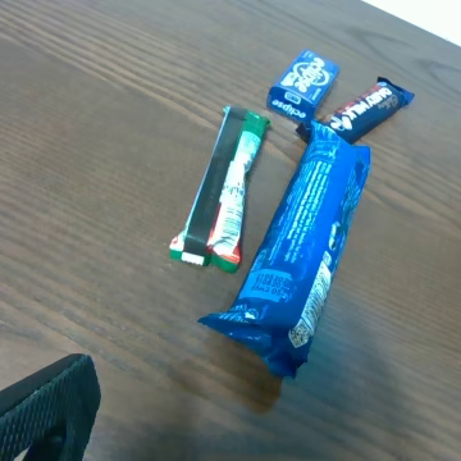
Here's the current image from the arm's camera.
Q: Would a ruler show the small blue packet @ (x=300, y=88) as wider than 0.7 inches? Reply YES or NO.
A: YES
Q: Camera distance of the small blue packet @ (x=300, y=88)? Give it in inches. Roughly is fine. Leave out the unit.
A: 13
